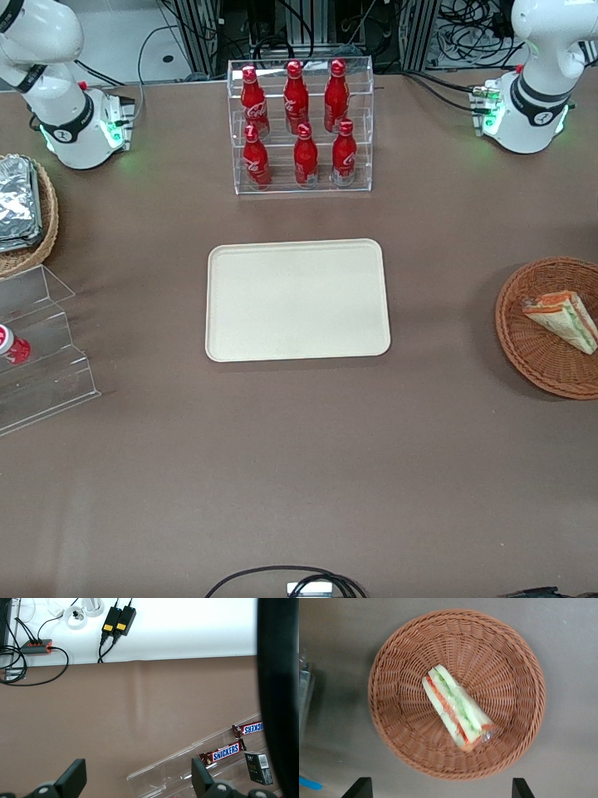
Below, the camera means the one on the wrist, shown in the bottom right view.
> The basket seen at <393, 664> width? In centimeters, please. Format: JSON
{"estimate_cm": 29.0}
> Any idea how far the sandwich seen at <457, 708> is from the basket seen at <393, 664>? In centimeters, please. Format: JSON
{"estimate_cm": 14.0}
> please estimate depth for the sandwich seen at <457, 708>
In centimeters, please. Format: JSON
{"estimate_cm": 35.6}
